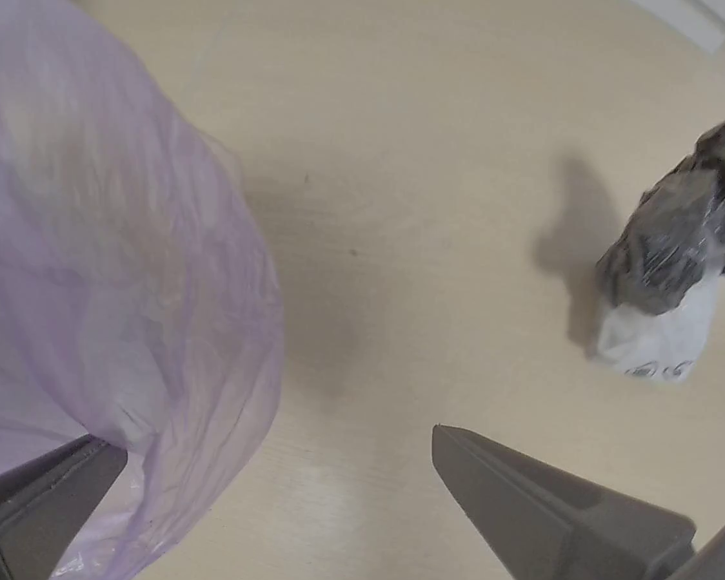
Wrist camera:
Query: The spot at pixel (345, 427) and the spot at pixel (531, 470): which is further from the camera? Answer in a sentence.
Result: The farther one is the spot at pixel (345, 427).
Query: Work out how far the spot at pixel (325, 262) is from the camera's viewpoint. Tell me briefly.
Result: Approximately 22.4 centimetres.
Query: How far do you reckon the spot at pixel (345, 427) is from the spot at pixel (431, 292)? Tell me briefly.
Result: ~10.3 centimetres
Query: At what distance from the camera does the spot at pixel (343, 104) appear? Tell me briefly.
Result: 25.5 centimetres or so.
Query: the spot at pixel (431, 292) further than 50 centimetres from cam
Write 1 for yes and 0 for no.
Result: 0
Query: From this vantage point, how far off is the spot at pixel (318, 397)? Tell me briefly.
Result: Close to 20.6 centimetres.
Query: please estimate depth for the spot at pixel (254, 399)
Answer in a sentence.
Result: Its depth is about 19.8 centimetres.
